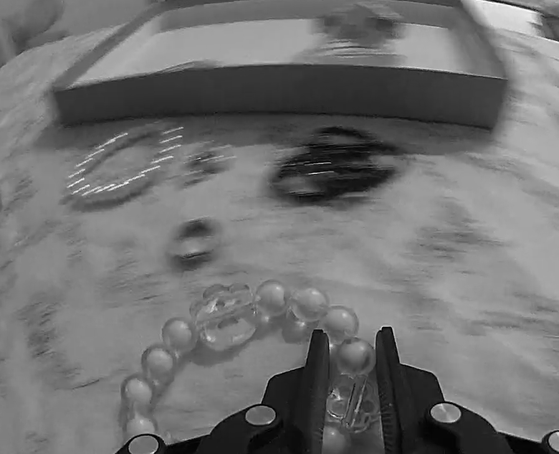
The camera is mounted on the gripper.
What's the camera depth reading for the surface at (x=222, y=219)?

17.5 cm

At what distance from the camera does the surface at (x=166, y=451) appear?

6.6 cm

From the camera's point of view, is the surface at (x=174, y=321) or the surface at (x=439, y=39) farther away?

The surface at (x=439, y=39)

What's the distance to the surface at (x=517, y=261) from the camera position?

13.6 cm

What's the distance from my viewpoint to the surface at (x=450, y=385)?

11.0 cm

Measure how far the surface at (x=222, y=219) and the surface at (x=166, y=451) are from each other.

11.8 cm

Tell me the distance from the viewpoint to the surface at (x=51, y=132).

26.9 cm

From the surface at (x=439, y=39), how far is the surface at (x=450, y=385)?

29.5 cm

